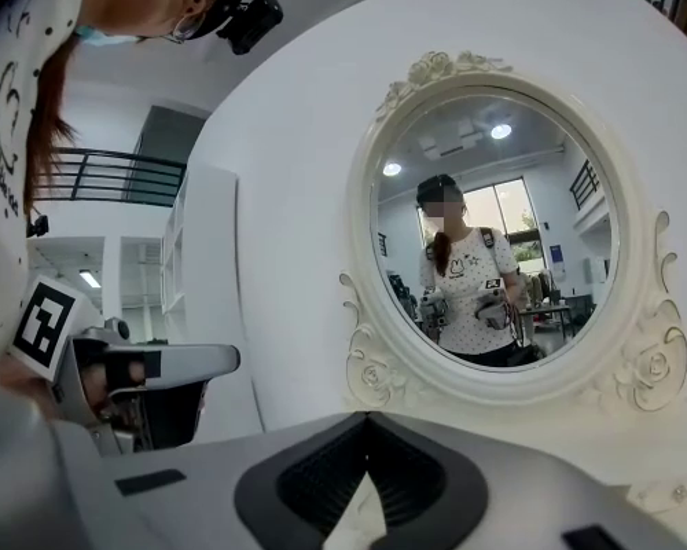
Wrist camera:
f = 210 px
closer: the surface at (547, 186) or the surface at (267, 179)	the surface at (547, 186)
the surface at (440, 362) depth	0.309 metres
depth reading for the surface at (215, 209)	0.951 metres
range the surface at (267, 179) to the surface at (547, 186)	0.893 metres
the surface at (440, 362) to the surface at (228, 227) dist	1.072 metres
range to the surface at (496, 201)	0.299 metres
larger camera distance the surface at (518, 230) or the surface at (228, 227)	the surface at (228, 227)
